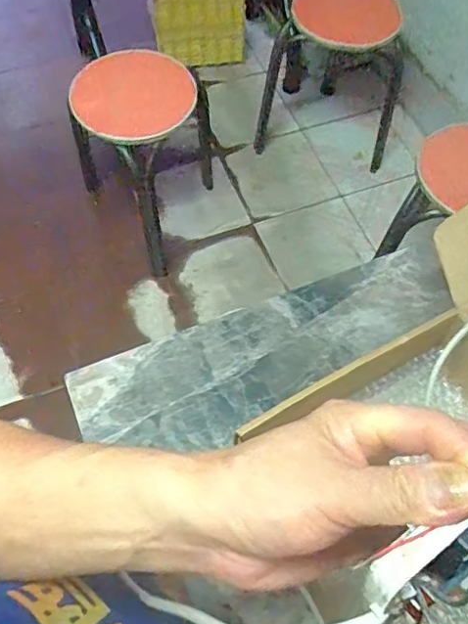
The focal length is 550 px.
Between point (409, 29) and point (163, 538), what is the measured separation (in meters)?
1.75

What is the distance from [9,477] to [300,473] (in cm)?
15.3

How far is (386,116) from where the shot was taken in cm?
172.5

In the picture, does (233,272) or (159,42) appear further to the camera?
(159,42)

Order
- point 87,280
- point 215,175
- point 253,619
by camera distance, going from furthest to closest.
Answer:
1. point 215,175
2. point 87,280
3. point 253,619

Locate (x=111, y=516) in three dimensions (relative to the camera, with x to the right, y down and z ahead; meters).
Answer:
(-0.059, 0.098, 0.261)

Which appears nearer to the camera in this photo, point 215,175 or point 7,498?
point 7,498

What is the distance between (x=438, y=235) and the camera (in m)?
0.59

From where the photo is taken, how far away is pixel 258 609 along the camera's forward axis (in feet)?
1.74

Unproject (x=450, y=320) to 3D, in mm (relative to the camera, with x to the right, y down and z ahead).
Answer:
(223, 9, 559)

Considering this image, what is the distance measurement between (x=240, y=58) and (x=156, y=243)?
0.82 meters

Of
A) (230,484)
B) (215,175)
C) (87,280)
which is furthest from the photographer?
(215,175)

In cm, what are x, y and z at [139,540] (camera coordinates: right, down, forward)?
(-4.4, 10.7, 25.6)

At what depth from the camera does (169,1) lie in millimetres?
1713

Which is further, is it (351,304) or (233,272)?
(233,272)

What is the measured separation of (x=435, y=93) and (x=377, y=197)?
37.0cm

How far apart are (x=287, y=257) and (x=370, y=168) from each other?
0.41 meters

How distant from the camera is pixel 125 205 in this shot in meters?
1.55

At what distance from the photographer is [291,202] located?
1.67 meters

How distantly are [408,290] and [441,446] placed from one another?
48.1 cm

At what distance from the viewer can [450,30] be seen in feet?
5.18

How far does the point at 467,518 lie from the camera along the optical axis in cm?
22.2

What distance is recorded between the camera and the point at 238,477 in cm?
23.9
